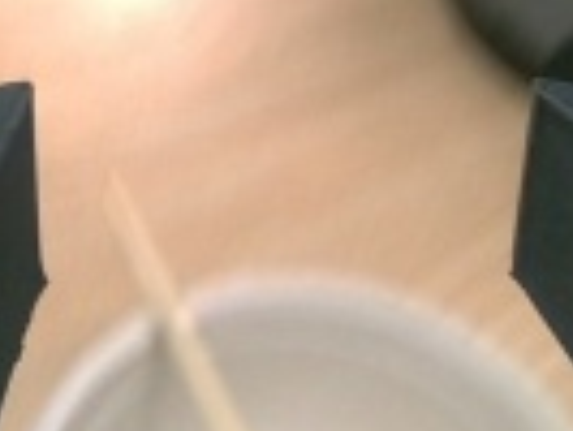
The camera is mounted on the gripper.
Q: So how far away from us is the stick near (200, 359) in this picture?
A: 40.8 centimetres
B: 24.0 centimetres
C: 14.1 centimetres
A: B: 24.0 centimetres
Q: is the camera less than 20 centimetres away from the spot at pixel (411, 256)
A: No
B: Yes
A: A: No
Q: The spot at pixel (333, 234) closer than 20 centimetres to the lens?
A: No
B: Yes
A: A: No
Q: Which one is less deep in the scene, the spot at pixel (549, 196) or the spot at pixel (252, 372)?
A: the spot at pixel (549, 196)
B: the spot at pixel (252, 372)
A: A: the spot at pixel (549, 196)
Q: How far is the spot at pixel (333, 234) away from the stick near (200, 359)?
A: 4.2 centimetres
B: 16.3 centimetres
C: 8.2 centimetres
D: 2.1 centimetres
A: C: 8.2 centimetres
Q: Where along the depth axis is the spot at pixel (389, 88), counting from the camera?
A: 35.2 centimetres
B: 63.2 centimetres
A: A: 35.2 centimetres
